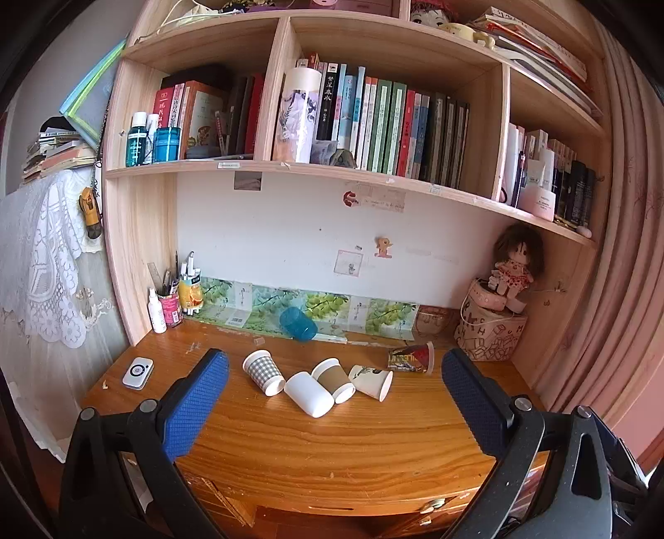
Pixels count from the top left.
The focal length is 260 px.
| farther from lens, point <416, 116> or point <146, 449> | point <416, 116> |
| distance point <146, 449> to point <416, 116> | 23.3 inches |
| camera-to-point <448, 110> distance | 16.2 inches |
